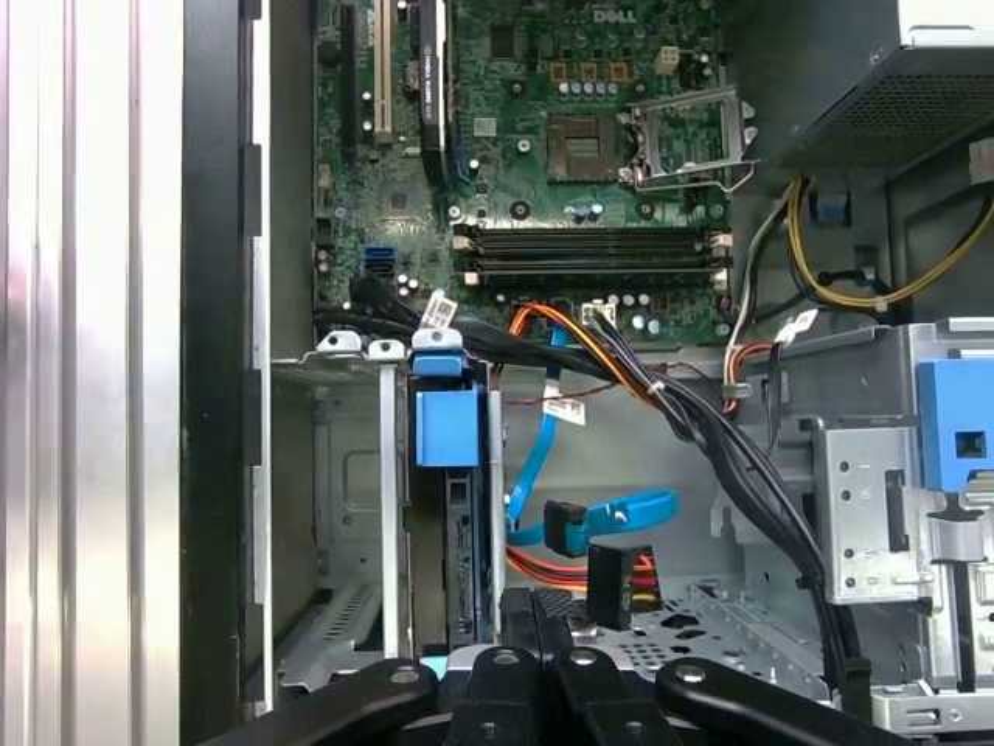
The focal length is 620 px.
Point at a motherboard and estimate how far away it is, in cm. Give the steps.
Position in the image: (519, 151)
Edges: (316, 170), (740, 174)
Apparent span = √((740 - 316)² + (174 - 170)²) = 424 px
Actual span ≈ 24.3 cm
Distance from the camera = focal length × actual span / apparent span = 620 × 24.3 / 424 = 35.5 cm
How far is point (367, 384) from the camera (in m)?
0.35
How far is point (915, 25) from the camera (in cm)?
23.0
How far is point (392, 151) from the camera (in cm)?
36.3
